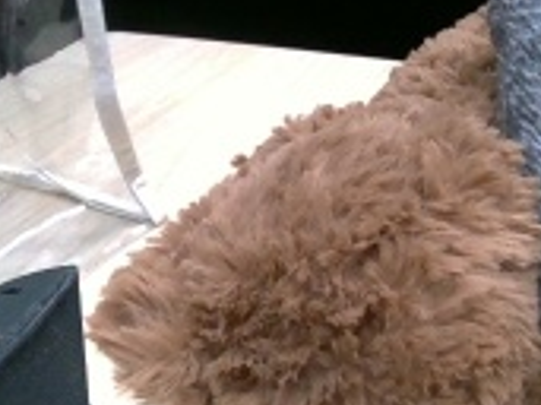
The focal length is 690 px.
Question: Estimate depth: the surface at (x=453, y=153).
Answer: The surface at (x=453, y=153) sits about 7.2 in away.

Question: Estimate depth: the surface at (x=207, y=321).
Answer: The surface at (x=207, y=321) sits about 6.9 in away.

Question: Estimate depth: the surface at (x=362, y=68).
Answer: The surface at (x=362, y=68) sits about 21.2 in away.

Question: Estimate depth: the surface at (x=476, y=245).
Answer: The surface at (x=476, y=245) sits about 6.5 in away.

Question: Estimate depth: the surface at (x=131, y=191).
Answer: The surface at (x=131, y=191) sits about 14.9 in away.

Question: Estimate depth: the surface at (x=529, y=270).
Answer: The surface at (x=529, y=270) sits about 6.6 in away.

